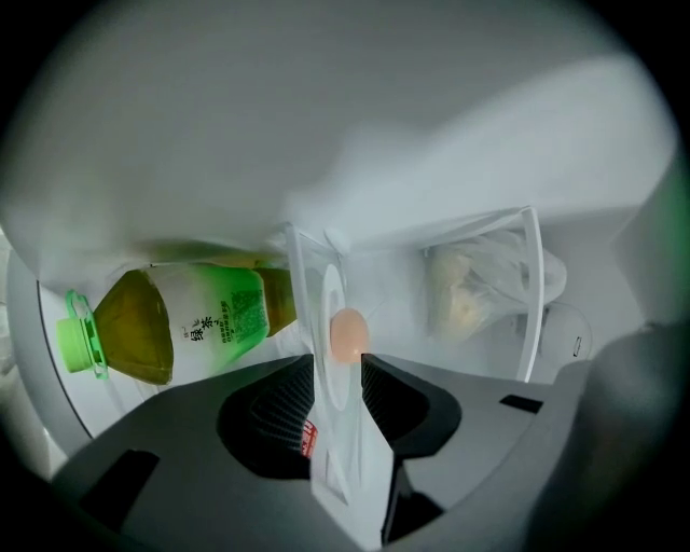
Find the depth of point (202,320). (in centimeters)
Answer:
It's 8.3 cm away.
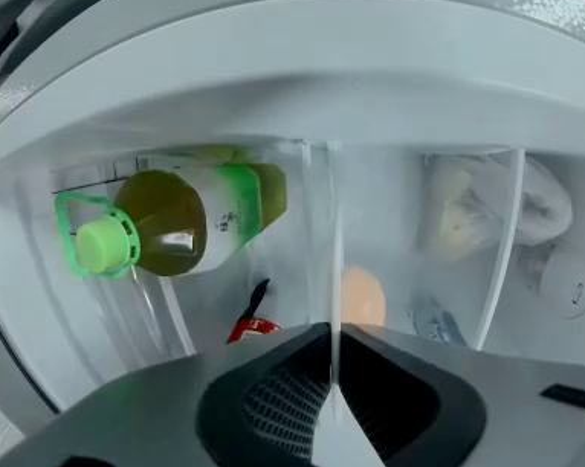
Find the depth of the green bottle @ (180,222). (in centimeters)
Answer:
It's 15.3 cm away.
